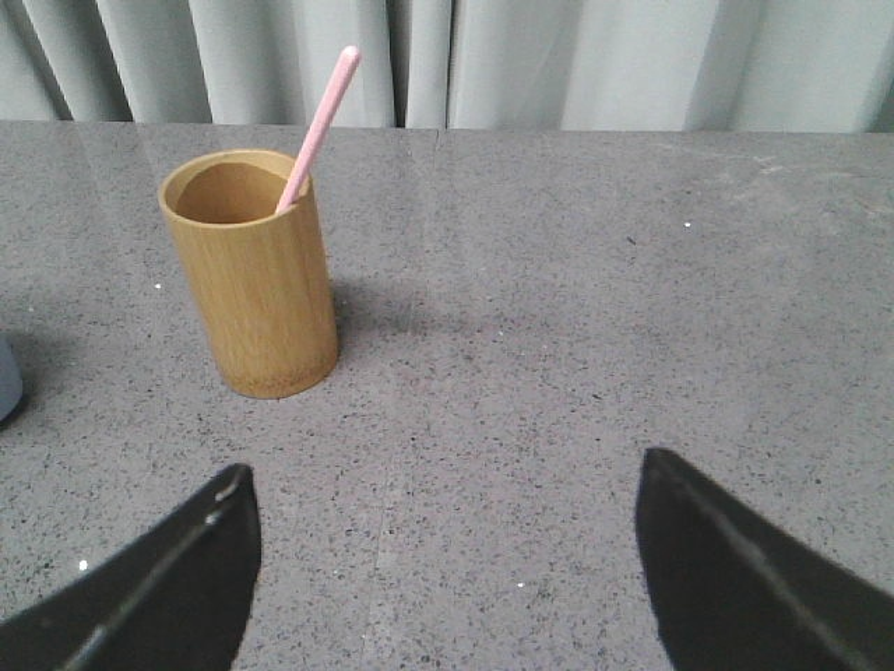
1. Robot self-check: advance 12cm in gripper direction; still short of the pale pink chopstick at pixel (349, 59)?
Yes.
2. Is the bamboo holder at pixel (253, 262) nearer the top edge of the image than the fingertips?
Yes.
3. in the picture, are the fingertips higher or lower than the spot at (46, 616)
The fingertips are higher in the picture.
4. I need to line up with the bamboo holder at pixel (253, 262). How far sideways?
10cm left to line up with the bamboo holder at pixel (253, 262).
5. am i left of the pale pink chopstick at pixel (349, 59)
No.
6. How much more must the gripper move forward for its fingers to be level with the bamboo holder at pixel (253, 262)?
24cm more.
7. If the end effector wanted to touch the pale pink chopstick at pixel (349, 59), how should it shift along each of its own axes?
The TCP reaches the pale pink chopstick at pixel (349, 59) after a tool-frame translation of 4cm left, 7cm up and 21cm forward.
